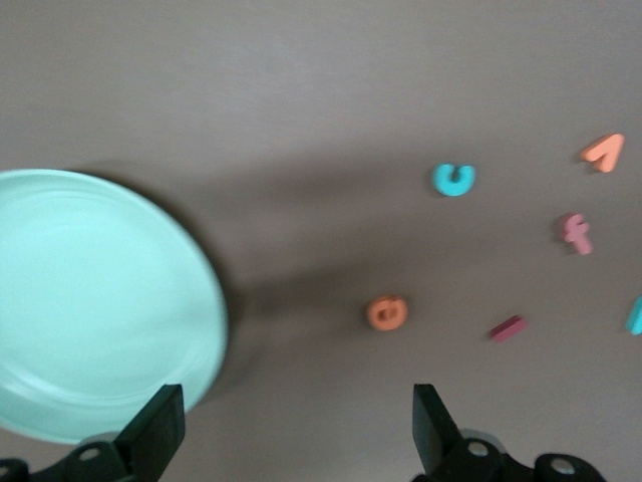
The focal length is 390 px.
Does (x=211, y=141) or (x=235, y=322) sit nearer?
(x=211, y=141)

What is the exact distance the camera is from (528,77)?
0.25 m

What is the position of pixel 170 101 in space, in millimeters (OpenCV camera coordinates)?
(-97, -90, 242)

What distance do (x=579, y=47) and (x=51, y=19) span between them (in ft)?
1.07

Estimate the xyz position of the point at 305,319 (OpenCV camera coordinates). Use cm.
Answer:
(-1.4, 5.6, 29.2)

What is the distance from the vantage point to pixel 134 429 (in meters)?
0.12

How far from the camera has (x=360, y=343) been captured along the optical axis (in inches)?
11.86

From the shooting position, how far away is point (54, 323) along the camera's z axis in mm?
271

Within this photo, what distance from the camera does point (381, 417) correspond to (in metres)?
0.32

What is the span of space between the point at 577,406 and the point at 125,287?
1.243ft

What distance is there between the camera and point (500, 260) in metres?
0.29

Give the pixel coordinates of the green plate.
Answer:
(91, 302)

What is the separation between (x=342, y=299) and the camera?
290 millimetres

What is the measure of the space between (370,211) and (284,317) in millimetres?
101

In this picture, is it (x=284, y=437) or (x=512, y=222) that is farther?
(x=284, y=437)

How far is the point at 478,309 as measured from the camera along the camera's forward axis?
30.1 centimetres

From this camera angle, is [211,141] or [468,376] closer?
[211,141]

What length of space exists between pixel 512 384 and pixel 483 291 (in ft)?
0.30
